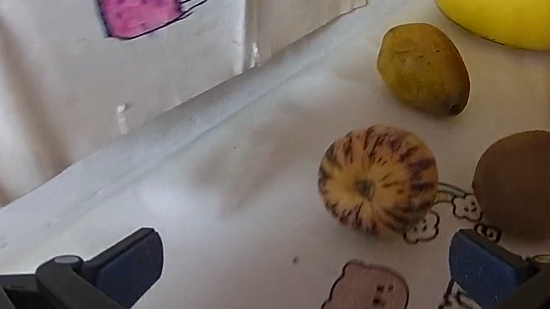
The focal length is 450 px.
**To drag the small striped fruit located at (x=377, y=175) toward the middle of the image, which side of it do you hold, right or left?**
Left

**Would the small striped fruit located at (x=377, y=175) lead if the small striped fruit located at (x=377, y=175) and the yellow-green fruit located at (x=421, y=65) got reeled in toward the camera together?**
Yes

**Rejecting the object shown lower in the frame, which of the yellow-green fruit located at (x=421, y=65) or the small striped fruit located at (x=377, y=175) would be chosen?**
The yellow-green fruit

